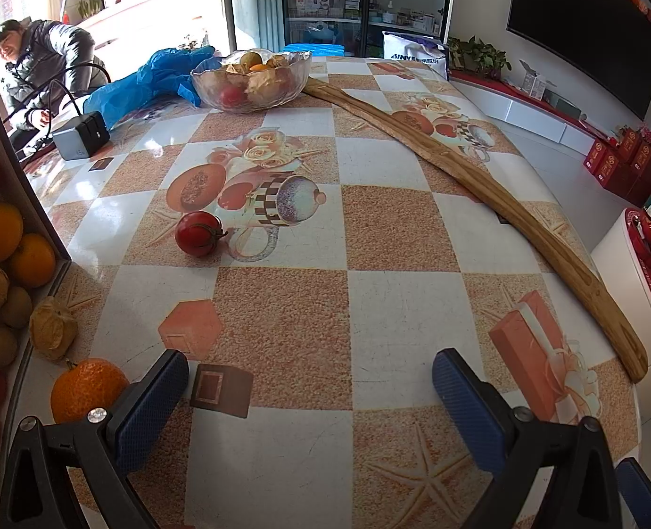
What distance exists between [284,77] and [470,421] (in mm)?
271

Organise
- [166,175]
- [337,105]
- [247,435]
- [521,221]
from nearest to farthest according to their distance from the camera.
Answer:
[247,435] < [521,221] < [166,175] < [337,105]

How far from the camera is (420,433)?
0.10m

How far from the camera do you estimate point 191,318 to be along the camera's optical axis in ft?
0.40

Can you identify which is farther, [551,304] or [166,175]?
[166,175]

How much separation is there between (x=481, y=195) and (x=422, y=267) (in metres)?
0.08

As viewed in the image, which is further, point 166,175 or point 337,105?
point 337,105

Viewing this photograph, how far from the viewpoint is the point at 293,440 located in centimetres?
9.4

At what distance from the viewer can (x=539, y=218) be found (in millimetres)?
173

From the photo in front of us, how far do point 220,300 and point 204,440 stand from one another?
6.4 cm

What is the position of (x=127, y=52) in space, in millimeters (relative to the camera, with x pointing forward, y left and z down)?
(947, 1029, -1148)

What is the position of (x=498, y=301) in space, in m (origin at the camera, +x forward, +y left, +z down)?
(0.134, -0.092, 0.019)

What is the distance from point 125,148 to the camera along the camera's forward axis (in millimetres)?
217

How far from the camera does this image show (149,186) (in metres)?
0.18

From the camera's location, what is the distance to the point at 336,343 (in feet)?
0.39

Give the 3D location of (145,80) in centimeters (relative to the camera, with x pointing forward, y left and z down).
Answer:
(23.9, 20.5, -21.8)

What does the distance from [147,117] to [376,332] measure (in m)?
0.34

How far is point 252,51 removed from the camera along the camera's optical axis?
0.26m

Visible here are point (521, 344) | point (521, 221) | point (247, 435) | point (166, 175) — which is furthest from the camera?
point (166, 175)

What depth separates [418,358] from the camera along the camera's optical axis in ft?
0.38

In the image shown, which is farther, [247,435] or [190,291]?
[190,291]

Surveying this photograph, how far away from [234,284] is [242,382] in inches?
1.88
